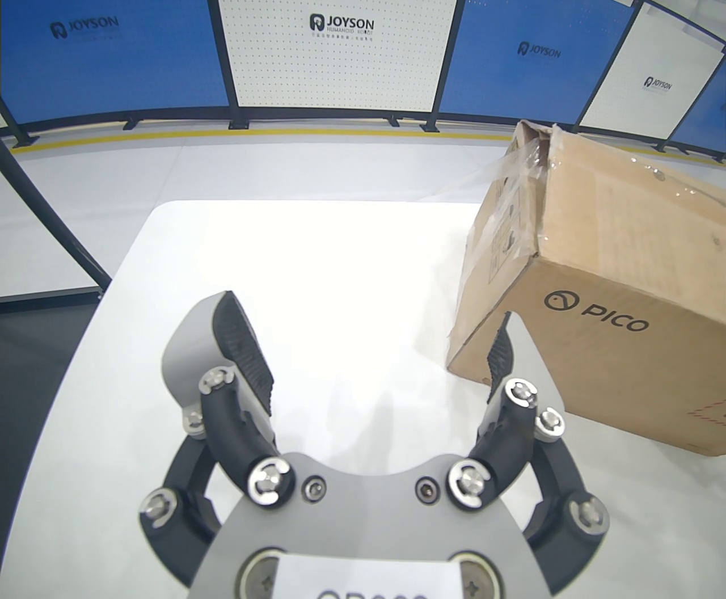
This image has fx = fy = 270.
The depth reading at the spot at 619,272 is 149 mm.
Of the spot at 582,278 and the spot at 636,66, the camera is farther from the spot at 636,66.
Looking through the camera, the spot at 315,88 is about 1829 mm away.
